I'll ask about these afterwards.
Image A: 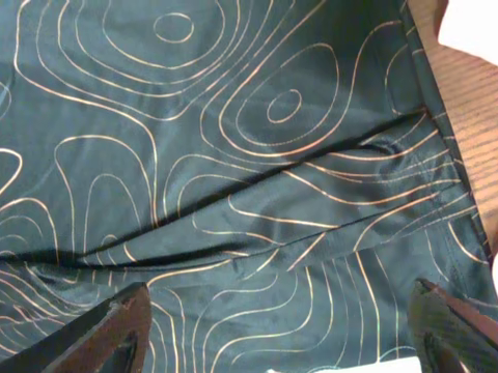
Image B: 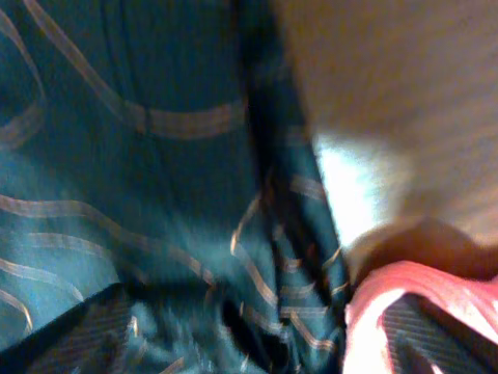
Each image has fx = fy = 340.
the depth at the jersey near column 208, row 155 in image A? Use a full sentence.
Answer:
Along the camera's viewing axis, the jersey near column 208, row 155 in image A is 23.6 cm out.
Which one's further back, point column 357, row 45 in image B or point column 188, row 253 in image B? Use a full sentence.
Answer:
Between point column 357, row 45 in image B and point column 188, row 253 in image B, the greater distance from the camera belongs to point column 188, row 253 in image B.
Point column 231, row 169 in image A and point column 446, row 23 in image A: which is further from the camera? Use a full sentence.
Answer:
Measured from the camera, the farther of point column 231, row 169 in image A and point column 446, row 23 in image A is point column 231, row 169 in image A.
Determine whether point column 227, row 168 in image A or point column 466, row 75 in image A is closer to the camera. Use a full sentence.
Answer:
Checking point column 227, row 168 in image A against point column 466, row 75 in image A, the one with less depth is point column 466, row 75 in image A.
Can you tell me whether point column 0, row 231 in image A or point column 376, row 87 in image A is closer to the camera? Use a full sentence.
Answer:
Looking at point column 0, row 231 in image A and point column 376, row 87 in image A, what sits nearer the lens is point column 376, row 87 in image A.
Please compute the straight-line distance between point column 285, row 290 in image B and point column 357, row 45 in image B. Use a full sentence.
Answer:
A straight line from point column 285, row 290 in image B to point column 357, row 45 in image B would be 6.1 cm long.
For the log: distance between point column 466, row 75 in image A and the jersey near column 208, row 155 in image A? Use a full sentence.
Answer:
Going straight from point column 466, row 75 in image A to the jersey near column 208, row 155 in image A covers 16.9 cm.
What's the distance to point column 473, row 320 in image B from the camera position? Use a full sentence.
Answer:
The camera sees point column 473, row 320 in image B at a depth of 8.5 cm.
